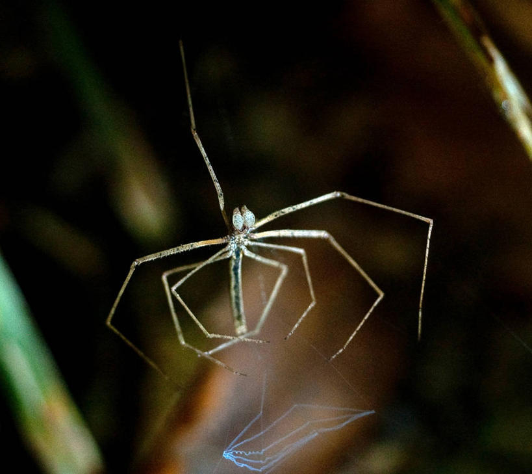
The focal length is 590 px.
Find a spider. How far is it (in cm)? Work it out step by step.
Position in the image: (241, 249)
Endpoints: (124, 283), (428, 236)
Apparent span = sqrt((428 - 124)^2 + (283 - 236)^2) = 308 px
Actual span ≈ 4.2 cm
Depth = focal length * actual span / apparent span = 590 * 4.2 / 308 = 8.0 cm
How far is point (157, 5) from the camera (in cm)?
8.3
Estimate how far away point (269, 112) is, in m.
0.097
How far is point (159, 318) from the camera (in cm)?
9.3
